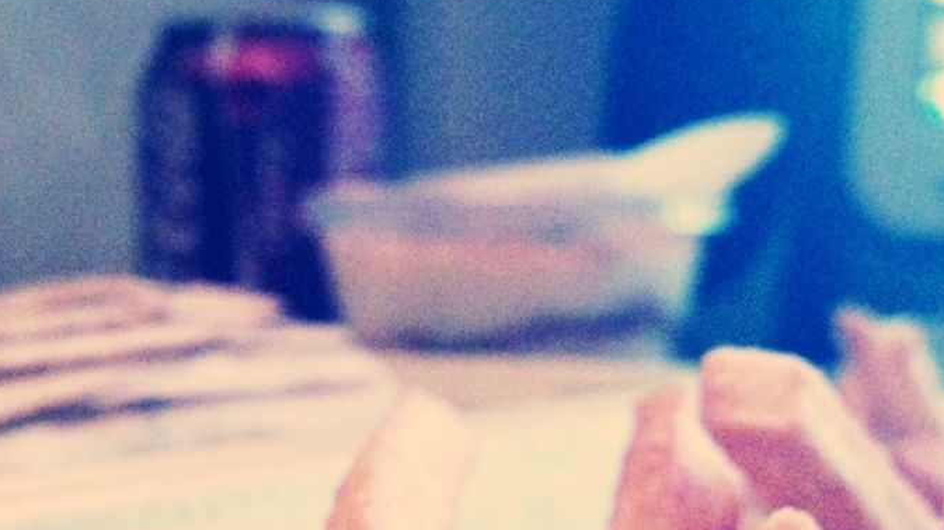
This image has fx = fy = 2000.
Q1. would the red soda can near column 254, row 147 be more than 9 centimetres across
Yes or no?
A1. no

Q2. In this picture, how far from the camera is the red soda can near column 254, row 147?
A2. 55.0 centimetres from the camera.

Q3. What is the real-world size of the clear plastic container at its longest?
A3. Maybe 11.2 centimetres.

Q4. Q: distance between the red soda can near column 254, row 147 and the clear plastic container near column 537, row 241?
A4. approx 10.1 centimetres

